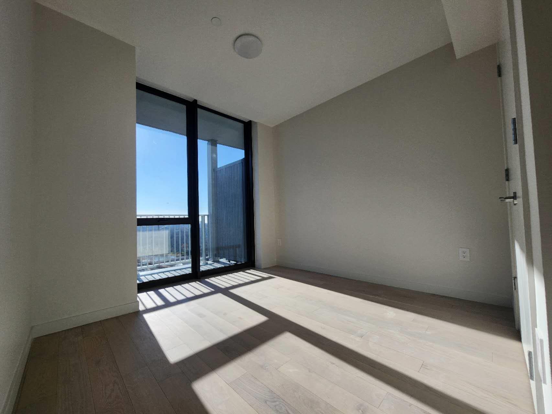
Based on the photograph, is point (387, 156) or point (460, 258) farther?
point (387, 156)

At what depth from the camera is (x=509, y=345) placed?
1404mm

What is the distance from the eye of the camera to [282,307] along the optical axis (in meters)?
2.11

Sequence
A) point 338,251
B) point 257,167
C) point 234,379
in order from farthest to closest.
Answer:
point 257,167, point 338,251, point 234,379

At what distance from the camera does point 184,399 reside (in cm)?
106

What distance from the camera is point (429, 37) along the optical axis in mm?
2199

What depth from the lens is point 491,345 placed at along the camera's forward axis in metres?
1.41

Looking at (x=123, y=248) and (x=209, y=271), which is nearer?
(x=123, y=248)

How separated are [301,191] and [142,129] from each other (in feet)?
7.73

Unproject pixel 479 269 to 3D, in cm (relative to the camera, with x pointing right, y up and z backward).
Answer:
(187, -57, -208)

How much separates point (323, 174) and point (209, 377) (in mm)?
2751

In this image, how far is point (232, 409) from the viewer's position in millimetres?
989

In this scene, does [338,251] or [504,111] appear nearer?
[504,111]

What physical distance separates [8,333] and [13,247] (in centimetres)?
44

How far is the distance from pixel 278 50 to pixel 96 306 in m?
2.97

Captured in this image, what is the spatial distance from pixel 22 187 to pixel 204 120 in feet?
8.04

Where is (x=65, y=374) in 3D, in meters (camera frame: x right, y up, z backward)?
(-1.18, -0.94, -1.27)

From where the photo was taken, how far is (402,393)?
3.45ft

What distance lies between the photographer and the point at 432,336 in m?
1.53

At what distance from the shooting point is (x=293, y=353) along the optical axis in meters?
1.39

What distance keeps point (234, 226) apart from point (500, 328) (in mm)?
3243

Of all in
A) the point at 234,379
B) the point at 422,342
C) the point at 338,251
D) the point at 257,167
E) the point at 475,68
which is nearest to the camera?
the point at 234,379

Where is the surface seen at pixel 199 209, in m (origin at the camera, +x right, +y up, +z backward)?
(-1.12, -0.04, -3.29)
